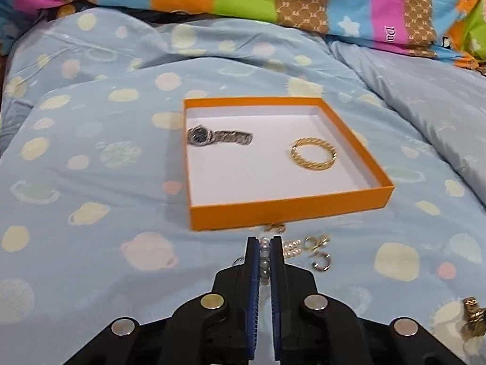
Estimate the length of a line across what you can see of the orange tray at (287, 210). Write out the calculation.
True size ≈ 21.8 cm
Opposite edges: (184, 165), (370, 153)
Size in the image = √((370 − 184)² + (165 − 153)²) = 186 px
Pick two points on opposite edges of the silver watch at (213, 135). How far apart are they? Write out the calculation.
True size ≈ 8.0 cm
Opposite edges: (187, 135), (252, 135)
Size in the image = 252 − 187 = 65 px
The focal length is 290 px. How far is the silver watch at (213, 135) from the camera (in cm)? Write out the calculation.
Depth = focal length × true size / size in the image = 290 × 8.0 / 65 = 35.7 cm
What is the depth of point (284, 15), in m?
0.61
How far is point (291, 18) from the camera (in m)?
0.62
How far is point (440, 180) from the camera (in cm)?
35.5
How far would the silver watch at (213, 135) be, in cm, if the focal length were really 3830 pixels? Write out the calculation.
Depth = focal length × true size / size in the image = 3830 × 8.0 / 65 = 471.4 cm
